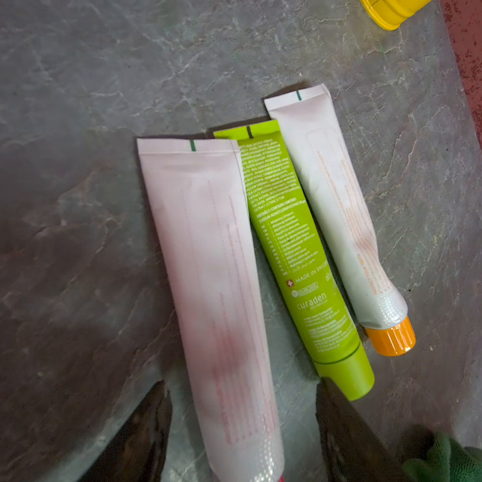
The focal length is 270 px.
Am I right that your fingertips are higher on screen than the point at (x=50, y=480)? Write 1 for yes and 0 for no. 1.
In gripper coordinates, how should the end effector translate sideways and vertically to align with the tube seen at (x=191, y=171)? 25 millimeters to the left and 57 millimeters up.
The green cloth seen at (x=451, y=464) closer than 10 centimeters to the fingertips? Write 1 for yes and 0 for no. 0
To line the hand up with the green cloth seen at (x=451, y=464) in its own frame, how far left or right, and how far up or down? 151 millimeters to the right and 138 millimeters down.
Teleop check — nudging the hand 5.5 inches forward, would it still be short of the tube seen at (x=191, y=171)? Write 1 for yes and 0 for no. 0
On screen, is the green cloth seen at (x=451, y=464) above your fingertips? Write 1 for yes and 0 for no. 0.
